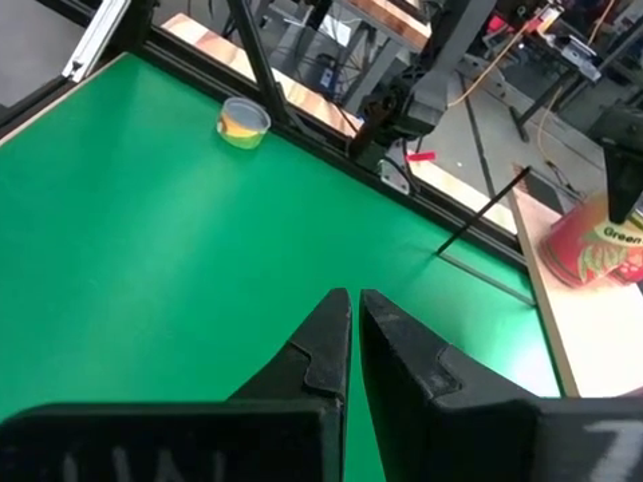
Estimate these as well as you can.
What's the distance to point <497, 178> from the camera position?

304.5 centimetres.

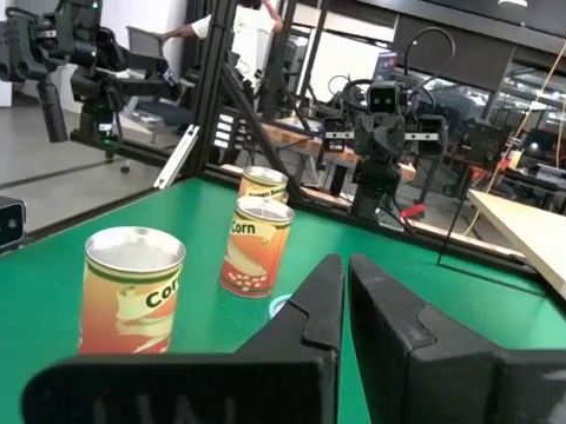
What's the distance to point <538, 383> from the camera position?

3.5 centimetres.

